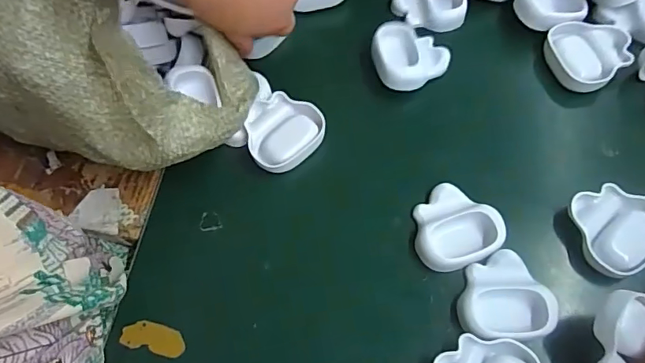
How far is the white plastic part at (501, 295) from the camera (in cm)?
31.9
